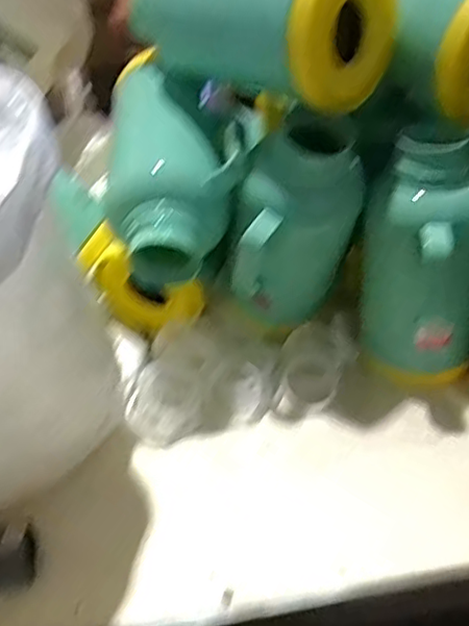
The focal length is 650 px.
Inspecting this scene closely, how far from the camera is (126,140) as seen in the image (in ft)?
2.251

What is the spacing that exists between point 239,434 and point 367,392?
17.3cm

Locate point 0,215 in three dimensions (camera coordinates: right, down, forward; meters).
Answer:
(-0.145, -0.061, 0.410)

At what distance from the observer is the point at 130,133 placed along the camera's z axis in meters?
0.685

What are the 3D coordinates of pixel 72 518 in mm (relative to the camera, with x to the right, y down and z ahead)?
(-155, 196, 630)

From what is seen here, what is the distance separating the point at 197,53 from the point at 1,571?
0.528 m

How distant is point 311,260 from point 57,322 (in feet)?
0.936

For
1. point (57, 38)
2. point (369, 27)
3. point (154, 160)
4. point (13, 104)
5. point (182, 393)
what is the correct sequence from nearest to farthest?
point (13, 104) → point (369, 27) → point (154, 160) → point (182, 393) → point (57, 38)

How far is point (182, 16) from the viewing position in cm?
64.3

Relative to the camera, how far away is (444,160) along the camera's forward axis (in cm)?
62.2

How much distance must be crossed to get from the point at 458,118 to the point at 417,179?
131 mm

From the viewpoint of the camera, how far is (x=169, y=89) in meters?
0.699

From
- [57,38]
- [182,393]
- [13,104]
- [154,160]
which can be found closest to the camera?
[13,104]

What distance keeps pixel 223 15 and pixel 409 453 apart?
1.579 feet

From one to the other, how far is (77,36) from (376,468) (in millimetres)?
862

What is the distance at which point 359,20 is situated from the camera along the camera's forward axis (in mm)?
580

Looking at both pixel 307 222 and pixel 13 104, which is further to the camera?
pixel 307 222

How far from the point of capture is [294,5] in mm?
525

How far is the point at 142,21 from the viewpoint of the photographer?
690 millimetres

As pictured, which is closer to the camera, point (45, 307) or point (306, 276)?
point (45, 307)

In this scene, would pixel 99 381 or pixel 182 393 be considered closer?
pixel 99 381

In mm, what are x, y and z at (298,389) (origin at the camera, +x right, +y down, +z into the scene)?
(75, 89, 759)

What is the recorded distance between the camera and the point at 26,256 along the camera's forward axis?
46.6 centimetres
